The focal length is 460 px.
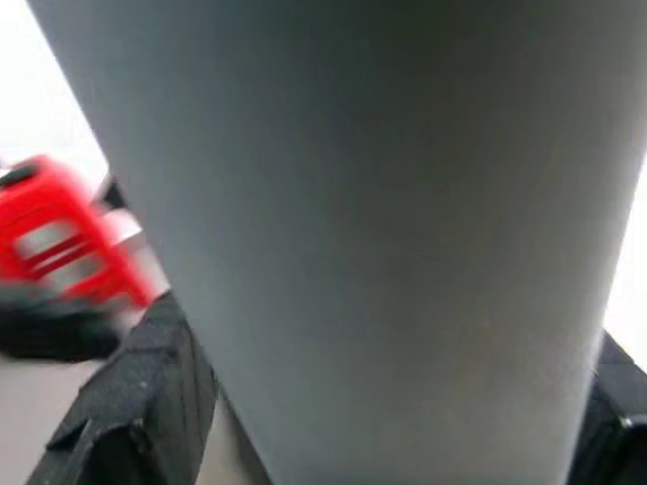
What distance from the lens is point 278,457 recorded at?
6.2cm

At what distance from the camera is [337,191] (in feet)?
0.136

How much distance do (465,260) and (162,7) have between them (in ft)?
0.115

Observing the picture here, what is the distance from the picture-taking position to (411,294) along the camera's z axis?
0.047 metres

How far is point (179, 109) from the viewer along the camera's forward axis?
0.040 meters

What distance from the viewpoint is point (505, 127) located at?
0.039m

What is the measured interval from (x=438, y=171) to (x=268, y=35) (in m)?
0.018

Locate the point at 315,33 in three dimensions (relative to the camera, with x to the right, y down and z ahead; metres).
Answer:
(-0.001, -0.016, 0.035)

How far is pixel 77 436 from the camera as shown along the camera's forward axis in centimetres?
5.7

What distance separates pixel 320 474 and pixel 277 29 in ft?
0.174

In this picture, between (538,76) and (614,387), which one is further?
(614,387)

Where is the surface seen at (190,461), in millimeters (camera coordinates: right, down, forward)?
(-20, 34, 70)

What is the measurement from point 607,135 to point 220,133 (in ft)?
0.115

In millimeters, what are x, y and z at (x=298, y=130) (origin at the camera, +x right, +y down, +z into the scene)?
(-2, -10, 39)

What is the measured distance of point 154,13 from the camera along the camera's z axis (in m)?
0.036

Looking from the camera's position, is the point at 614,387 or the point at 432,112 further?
the point at 614,387

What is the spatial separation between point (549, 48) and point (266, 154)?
0.025 meters

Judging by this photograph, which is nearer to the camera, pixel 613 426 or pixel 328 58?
pixel 328 58

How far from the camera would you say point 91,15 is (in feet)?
0.125

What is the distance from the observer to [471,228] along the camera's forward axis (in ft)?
0.142
